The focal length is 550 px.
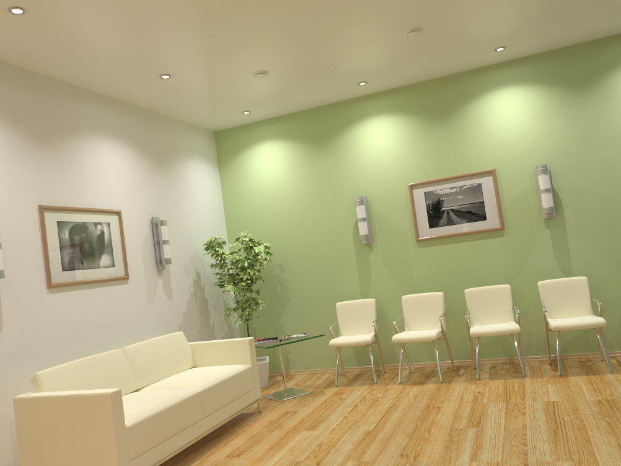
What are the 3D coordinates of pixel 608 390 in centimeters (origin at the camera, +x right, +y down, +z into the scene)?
(252, 133, 465)

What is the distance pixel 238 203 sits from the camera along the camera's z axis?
24.2 ft

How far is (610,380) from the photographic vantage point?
4932 mm

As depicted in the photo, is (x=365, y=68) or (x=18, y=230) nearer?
(x=18, y=230)

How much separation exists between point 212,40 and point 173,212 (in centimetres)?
235

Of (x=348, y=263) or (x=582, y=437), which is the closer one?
(x=582, y=437)

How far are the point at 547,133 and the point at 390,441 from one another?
151 inches

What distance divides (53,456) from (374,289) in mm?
3992

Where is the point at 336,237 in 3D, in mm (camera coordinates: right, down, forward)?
(330, 51, 6887)

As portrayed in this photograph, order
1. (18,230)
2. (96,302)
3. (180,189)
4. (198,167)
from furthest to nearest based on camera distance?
(198,167) → (180,189) → (96,302) → (18,230)

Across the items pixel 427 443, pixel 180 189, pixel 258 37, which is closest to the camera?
pixel 427 443

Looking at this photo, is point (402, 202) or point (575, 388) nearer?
point (575, 388)

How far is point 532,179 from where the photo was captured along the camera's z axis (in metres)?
6.08

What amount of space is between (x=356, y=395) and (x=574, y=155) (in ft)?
11.3

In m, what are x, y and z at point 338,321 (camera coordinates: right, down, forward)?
(0.33, 1.07, 6.63)

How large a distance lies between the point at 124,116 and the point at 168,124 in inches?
31.1

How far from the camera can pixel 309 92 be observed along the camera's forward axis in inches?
250

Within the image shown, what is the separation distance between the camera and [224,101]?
627 cm

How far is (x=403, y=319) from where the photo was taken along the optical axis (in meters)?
6.59

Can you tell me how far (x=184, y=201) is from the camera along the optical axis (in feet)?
21.6

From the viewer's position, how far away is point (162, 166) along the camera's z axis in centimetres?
629

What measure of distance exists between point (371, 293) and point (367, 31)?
10.4 feet

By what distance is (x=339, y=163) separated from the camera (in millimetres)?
6876
